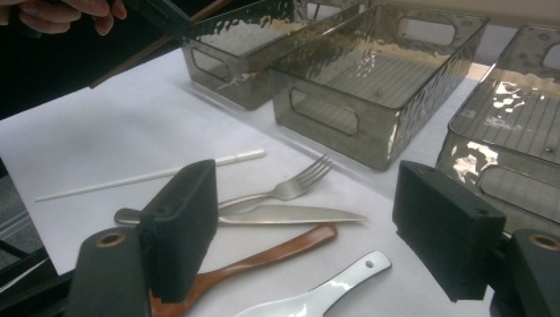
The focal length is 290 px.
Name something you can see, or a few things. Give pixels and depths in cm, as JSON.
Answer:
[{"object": "white spoon", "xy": [317, 295], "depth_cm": 19.6}, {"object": "fork", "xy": [291, 186], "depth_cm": 28.2}]

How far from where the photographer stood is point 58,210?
0.947 feet

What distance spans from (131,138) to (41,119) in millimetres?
167

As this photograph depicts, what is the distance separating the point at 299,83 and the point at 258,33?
0.287 meters

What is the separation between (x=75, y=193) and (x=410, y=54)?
487mm

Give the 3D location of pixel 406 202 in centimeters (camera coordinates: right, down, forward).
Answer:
(4.2, 1.5, 9.4)

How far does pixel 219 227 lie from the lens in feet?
0.841

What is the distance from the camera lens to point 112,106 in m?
0.427

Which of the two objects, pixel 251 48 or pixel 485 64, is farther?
pixel 251 48

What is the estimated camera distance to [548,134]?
0.309 m

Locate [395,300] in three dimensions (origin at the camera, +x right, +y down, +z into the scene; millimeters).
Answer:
(81, 100, 201)

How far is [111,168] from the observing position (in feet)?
1.078

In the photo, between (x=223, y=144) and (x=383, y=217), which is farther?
(x=223, y=144)

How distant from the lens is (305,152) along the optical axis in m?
0.320

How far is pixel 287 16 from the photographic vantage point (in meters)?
0.560

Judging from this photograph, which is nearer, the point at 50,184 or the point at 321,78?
the point at 50,184

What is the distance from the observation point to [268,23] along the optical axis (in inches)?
21.01

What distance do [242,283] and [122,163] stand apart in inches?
8.39
